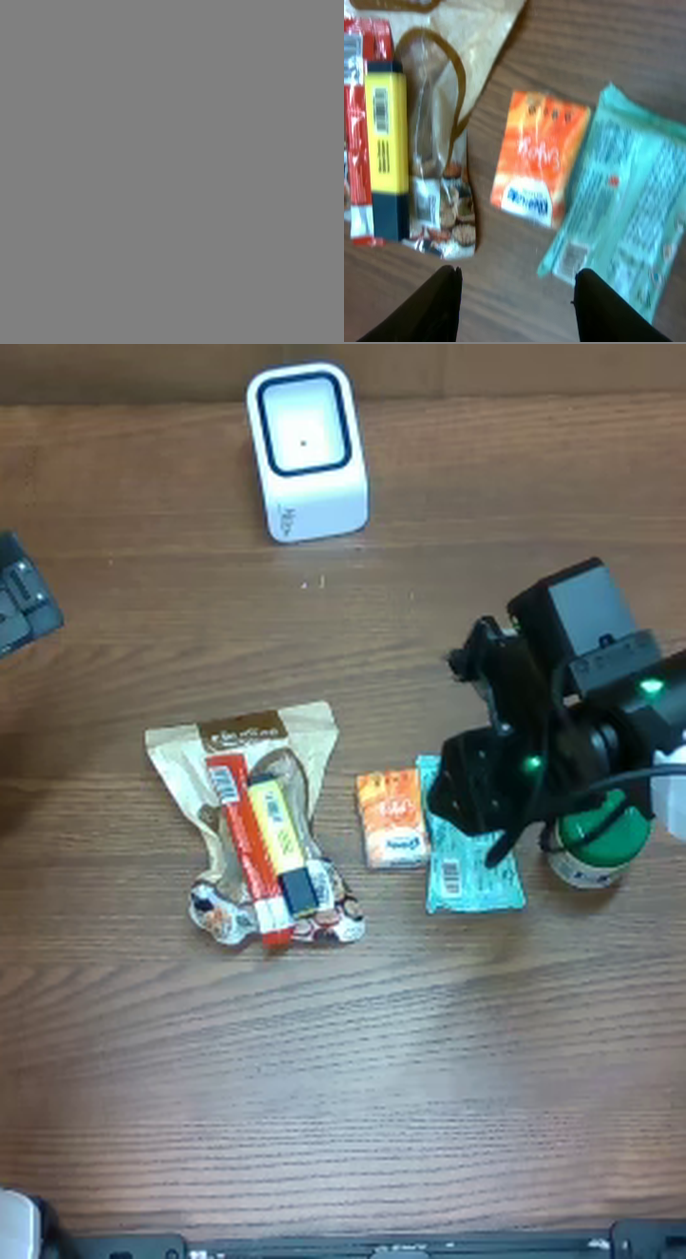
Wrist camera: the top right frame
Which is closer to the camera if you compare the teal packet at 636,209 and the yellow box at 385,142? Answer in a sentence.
It's the teal packet.
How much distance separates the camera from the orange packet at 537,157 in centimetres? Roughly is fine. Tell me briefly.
Roughly 19 centimetres from the viewpoint.
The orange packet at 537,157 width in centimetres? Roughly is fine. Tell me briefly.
Somewhere near 5 centimetres.
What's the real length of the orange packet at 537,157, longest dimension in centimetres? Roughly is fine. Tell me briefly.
Approximately 8 centimetres.
